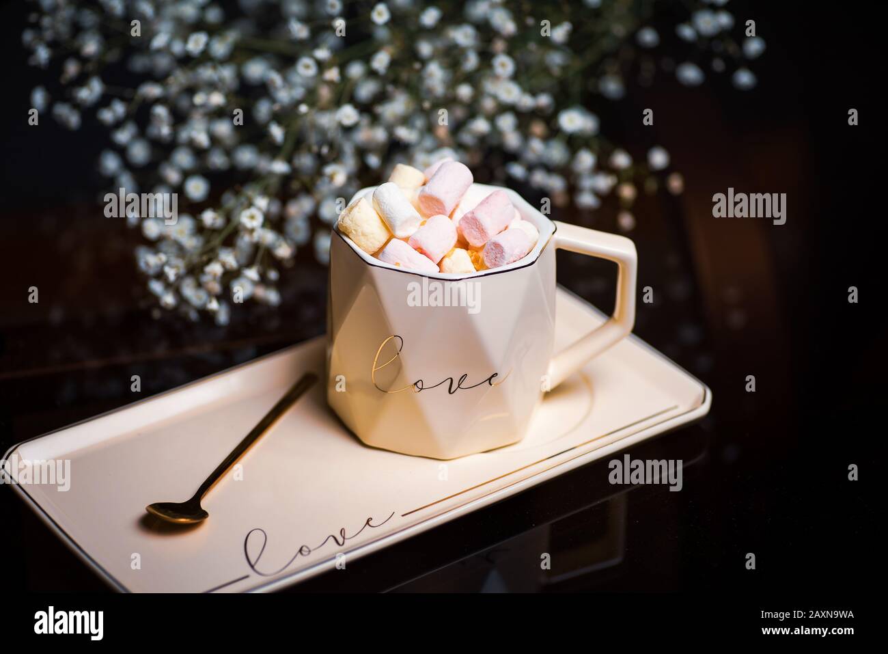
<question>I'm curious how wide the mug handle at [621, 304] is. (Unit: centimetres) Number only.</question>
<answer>4.0</answer>
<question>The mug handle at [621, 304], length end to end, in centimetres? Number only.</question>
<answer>6.5</answer>
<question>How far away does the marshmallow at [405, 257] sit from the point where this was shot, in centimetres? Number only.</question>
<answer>49.7</answer>
